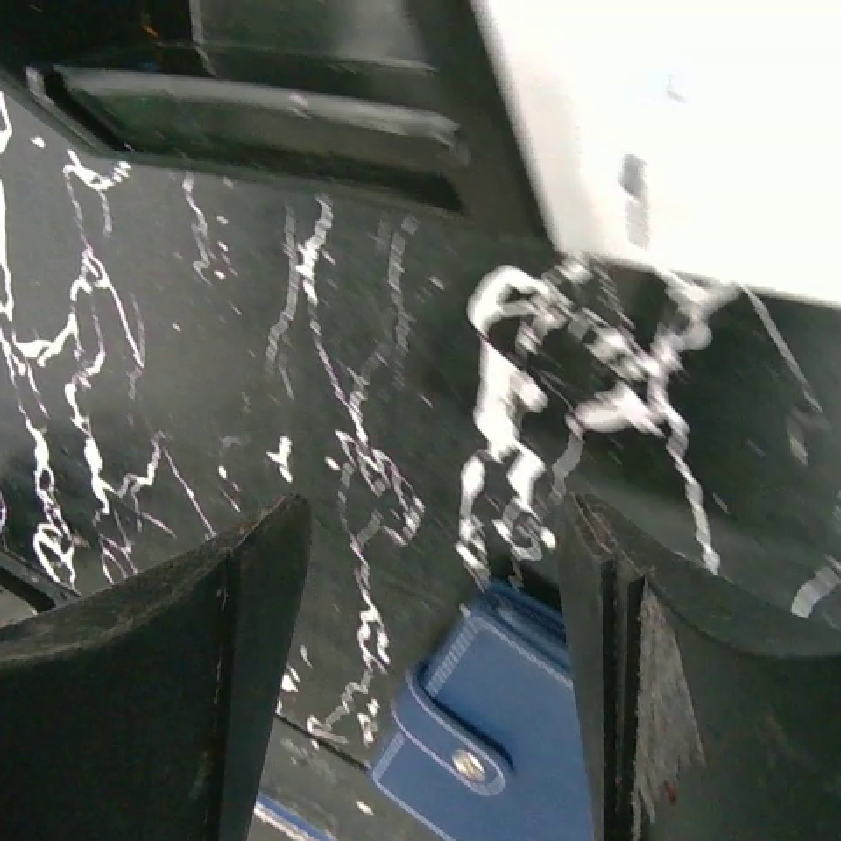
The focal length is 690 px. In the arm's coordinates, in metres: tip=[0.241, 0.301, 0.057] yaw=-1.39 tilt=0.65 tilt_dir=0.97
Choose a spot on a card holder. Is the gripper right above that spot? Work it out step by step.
Card holder: at (480, 761)
Going straight down, the gripper lands at: (509, 432)
Offset right in the picture ≈ 0.004 m
Offset up in the picture ≈ -0.098 m
Picture right, in the arm's axes = (cos(yaw), sin(yaw)) = (cos(-1.39), sin(-1.39)) = (0.180, -0.984)
Picture up, in the arm's axes = (-sin(yaw), cos(yaw)) = (0.984, 0.180)
Move = offset right · picture right + offset up · picture up = 0.004 · (0.180, -0.984) + (-0.098) · (0.984, 0.180) = (-0.096, -0.022) m
Goal = tip + move = (0.241, 0.301) + (-0.096, -0.022) = (0.145, 0.279) m
Distance to move = √((-0.096)² + (-0.022)²) = 0.098 m
Lined up (within 0.02 m)? 0.098 ≥ 0.02, so no
